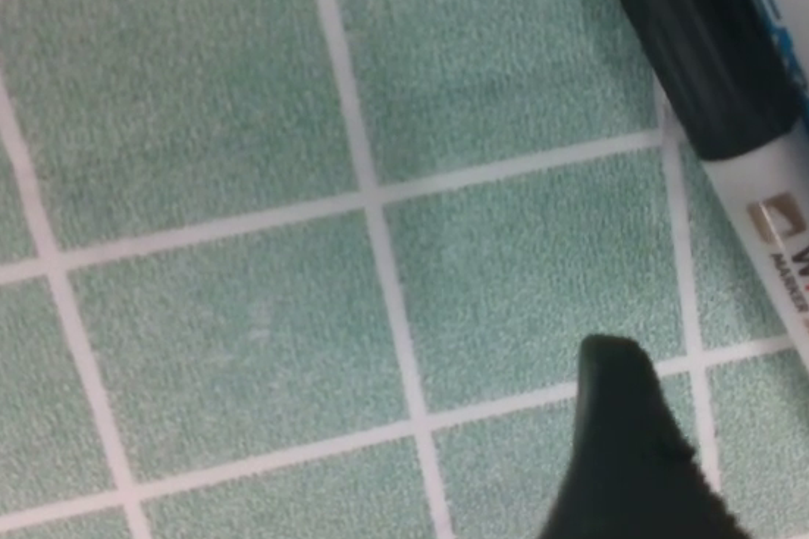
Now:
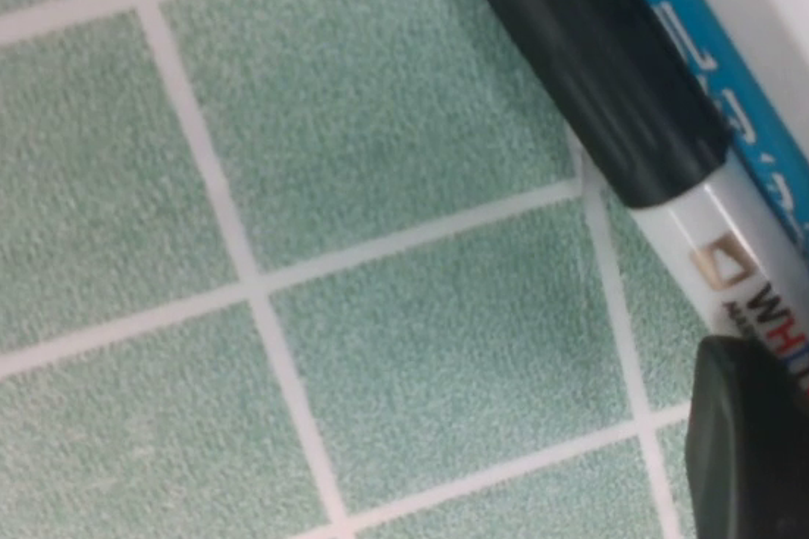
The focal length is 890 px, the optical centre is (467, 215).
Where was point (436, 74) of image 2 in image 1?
[548, 24]
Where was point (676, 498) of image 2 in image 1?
[717, 434]
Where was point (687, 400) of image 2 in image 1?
[737, 343]
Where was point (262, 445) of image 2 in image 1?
[360, 341]
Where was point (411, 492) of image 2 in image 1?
[484, 400]
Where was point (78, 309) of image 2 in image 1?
[222, 200]
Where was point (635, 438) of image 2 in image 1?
[686, 373]
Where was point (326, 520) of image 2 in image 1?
[408, 416]
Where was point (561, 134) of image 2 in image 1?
[649, 88]
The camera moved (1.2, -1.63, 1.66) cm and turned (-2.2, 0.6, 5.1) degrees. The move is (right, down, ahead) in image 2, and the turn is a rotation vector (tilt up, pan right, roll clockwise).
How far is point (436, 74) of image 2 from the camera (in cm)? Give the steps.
Match in image 1: (548, 24)
Lens distortion: small
Corrected for the turn = (548, 24) rotated by (2.2, -0.6, -5.1) degrees = (520, -18)
Parallax in y = -18 - 74 = -92 px
Pixels from centre = -18 - 215 = -233 px
Depth = (focal length * move down - pixels from centre * move ahead) / parallax = (890 * (-1.63) - (-233) * 1.66) / (-92) = (-1450.7 - (-386.78)) / (-92) = -1063.92 / (-92) = 11.6 cm
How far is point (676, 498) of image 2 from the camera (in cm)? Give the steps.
Match in image 1: (717, 434)
Lens distortion: small
Corrected for the turn = (717, 434) rotated by (2.2, -0.6, -5.1) degrees = (722, 375)
Parallax in y = 375 - 498 = -123 px
Pixels from centre = 375 - 215 = 160 px
Depth = (focal length * move down - pixels from centre * move ahead) / parallax = (890 * (-1.63) - 160 * 1.66) / (-123) = (-1450.7 - 265.6) / (-123) = -1716.3 / (-123) = 14.0 cm
